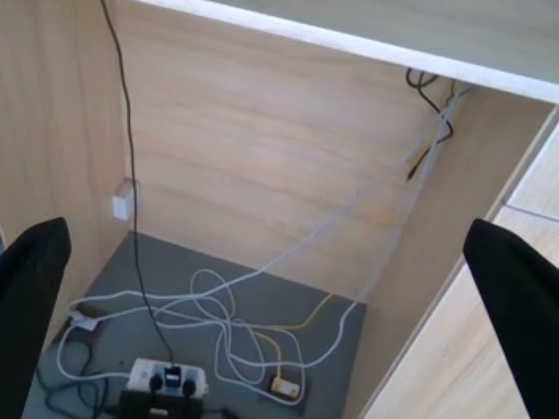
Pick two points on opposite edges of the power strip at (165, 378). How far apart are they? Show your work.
Physical span ≈ 18.1 cm
Opposite edges: (131, 373), (206, 384)
Apparent span = sqrt((206 - 131)^2 + (384 - 373)^2) = 76 px
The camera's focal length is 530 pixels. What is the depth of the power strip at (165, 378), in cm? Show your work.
Distance from the camera = focal length * physical span / apparent span = 530 * 18.1 / 76 = 126.2 cm
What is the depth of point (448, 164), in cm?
94.4
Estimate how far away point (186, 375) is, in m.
1.268
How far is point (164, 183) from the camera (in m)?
1.381
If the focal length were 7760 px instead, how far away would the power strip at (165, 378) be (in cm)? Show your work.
Distance from the camera = focal length * physical span / apparent span = 7760 * 18.1 / 76 = 1848.1 cm
